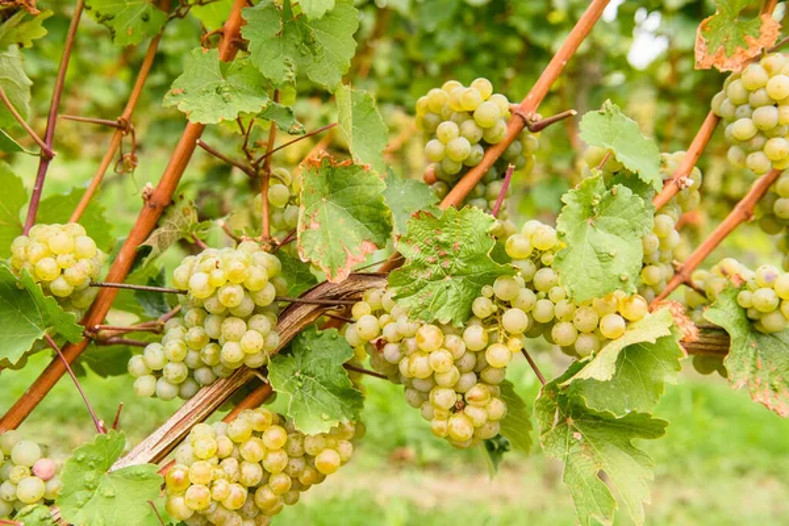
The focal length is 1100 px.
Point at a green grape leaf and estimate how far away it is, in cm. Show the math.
Pixel: (341, 216)
Edge pixels: (339, 280), (343, 162)
Apparent span = √((343 - 339)² + (280 - 162)²) = 118 px
Actual span ≈ 6.9 cm
Distance from the camera = focal length · actual span / apparent span = 1100 · 6.9 / 118 = 64.3 cm
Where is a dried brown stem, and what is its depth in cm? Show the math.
Pixel: (722, 232)
Edge pixels: (654, 303), (779, 170)
Apparent span = √((779 - 654)² + (303 - 170)²) = 183 px
Actual span ≈ 11.9 cm
Distance from the camera = focal length · actual span / apparent span = 1100 · 11.9 / 183 = 71.5 cm
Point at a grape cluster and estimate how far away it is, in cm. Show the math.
Pixel: (435, 367)
Edge pixels: (355, 304), (502, 417)
Apparent span = √((502 - 355)² + (417 - 304)²) = 185 px
Actual span ≈ 10.4 cm
Distance from the camera = focal length · actual span / apparent span = 1100 · 10.4 / 185 = 61.8 cm
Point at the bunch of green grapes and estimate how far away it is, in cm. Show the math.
Pixel: (251, 468)
Edge pixels: (167, 492), (362, 434)
Apparent span = √((362 - 167)² + (492 - 434)²) = 203 px
Actual span ≈ 11.6 cm
Distance from the camera = focal length · actual span / apparent span = 1100 · 11.6 / 203 = 62.9 cm
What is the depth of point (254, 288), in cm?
61.9
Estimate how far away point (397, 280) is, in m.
0.603
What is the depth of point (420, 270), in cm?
60.7
